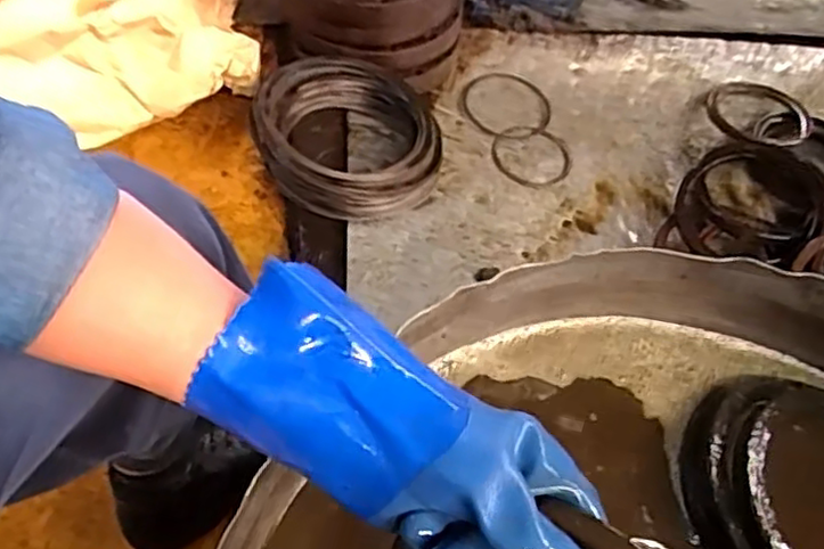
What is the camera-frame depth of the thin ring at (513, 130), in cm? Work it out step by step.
Edge pixels: (459, 106), (551, 106)
Actual size across the view ≈ 12.7 cm
Size in pixels = 551 − 459 = 92 px
Focal length ≈ 740 px
Distance = focal length × actual size ÷ size in pixels = 740 × 12.7 ÷ 92 = 102.2 cm
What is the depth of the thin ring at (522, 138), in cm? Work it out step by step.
Edge pixels: (491, 158), (571, 158)
Actual size across the view ≈ 10.8 cm
Size in pixels = 571 − 491 = 80 px
Distance = focal length × actual size ÷ size in pixels = 740 × 10.8 ÷ 80 = 99.9 cm
